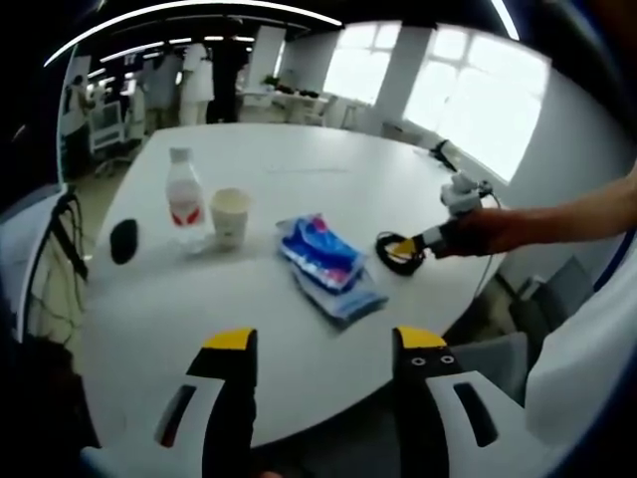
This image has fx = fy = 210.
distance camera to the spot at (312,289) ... 31.1 centimeters.
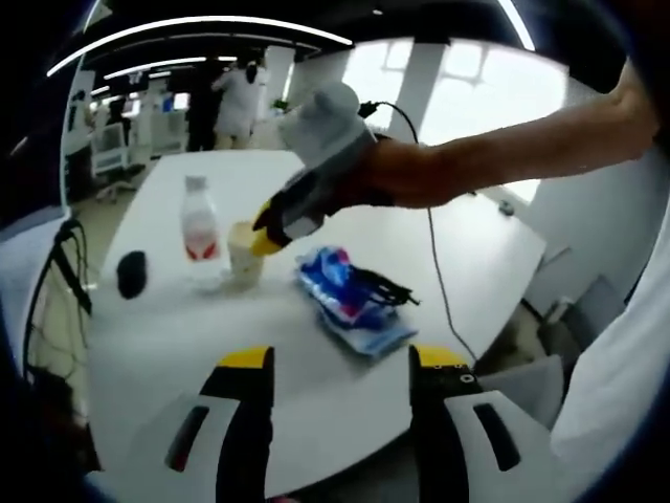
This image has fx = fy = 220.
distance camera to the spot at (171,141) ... 242.0 centimeters.
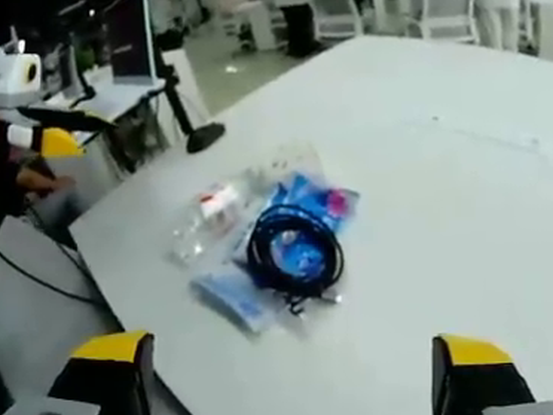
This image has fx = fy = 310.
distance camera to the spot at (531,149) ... 39.9 centimeters.
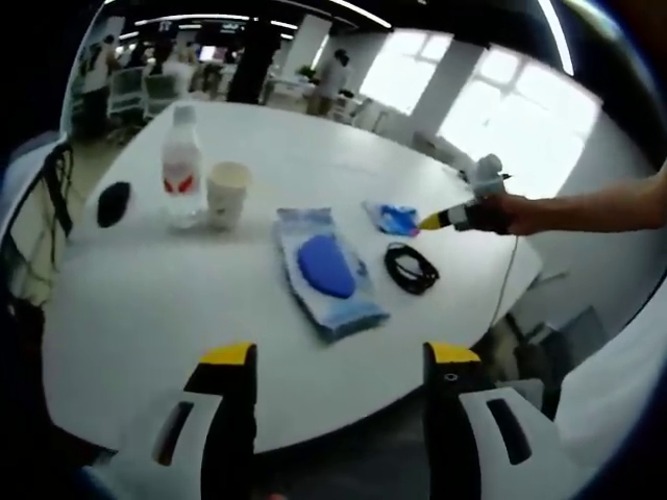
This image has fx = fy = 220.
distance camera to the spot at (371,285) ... 33.9 centimeters.
